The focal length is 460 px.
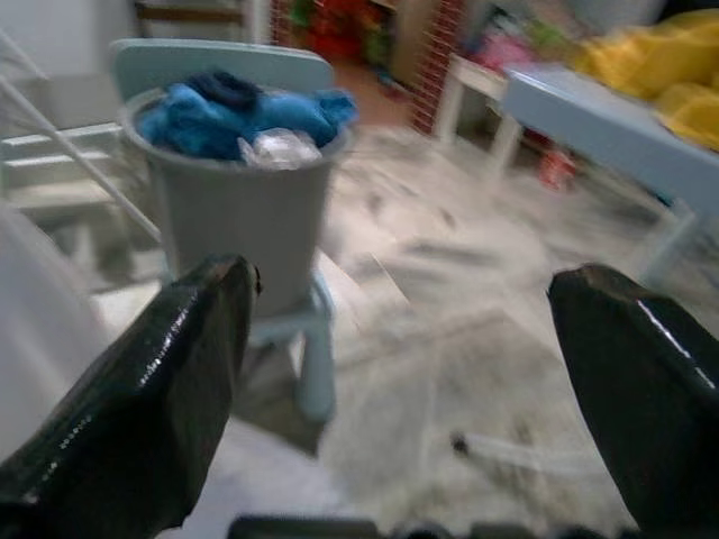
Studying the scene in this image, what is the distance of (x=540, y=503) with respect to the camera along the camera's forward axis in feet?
2.78

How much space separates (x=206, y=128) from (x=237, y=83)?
0.09 m

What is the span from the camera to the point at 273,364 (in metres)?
1.00

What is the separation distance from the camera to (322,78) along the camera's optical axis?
83.5 cm

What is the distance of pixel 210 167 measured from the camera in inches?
20.35

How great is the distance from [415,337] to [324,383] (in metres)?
0.34

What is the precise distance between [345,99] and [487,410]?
70.9 cm

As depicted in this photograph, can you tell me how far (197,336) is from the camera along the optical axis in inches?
2.68

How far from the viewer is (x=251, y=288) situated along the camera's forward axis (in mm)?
101

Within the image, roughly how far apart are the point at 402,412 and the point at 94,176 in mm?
849

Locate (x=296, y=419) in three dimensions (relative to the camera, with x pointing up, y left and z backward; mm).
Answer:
(-303, 125, -910)

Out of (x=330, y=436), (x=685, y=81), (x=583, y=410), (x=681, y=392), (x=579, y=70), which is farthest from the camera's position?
(x=330, y=436)

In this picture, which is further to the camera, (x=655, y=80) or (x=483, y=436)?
(x=483, y=436)

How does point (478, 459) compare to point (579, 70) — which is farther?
point (478, 459)

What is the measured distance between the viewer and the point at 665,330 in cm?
7.0

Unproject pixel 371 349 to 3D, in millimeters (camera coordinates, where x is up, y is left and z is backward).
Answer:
(-196, -29, -1086)

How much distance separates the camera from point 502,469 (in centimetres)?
89.1

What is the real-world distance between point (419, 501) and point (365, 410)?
203 mm

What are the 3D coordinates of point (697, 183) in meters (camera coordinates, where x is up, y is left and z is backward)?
(0.069, -0.275, -0.369)

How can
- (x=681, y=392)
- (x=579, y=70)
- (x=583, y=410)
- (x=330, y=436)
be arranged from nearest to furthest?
(x=681, y=392) → (x=583, y=410) → (x=579, y=70) → (x=330, y=436)

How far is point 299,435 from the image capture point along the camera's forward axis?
88.6cm

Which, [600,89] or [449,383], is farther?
[449,383]

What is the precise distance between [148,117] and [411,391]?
742 millimetres
